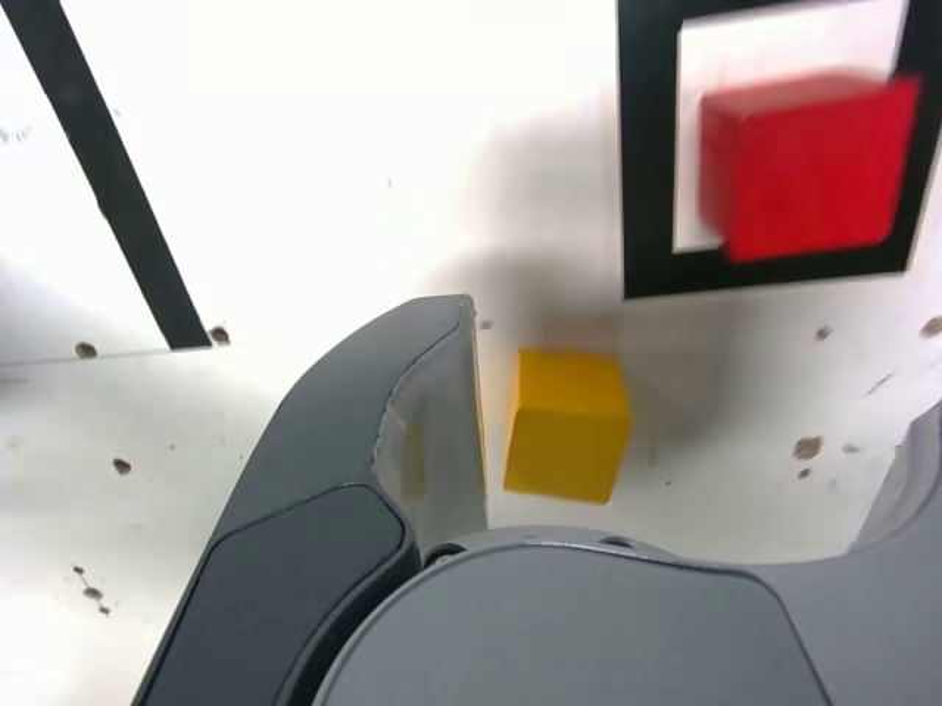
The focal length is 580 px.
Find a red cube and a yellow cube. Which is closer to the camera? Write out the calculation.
Red cube: at (802, 155), depth ≈ 14.8 cm
Yellow cube: at (570, 415), depth ≈ 19.4 cm
Depths: 14.8 < 19.4
Closer to the camera: red cube
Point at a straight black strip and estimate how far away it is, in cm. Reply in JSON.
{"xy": [40, 22], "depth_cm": 18.4}
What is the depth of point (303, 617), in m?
0.061
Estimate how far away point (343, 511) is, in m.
0.073
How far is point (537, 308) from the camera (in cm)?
22.0
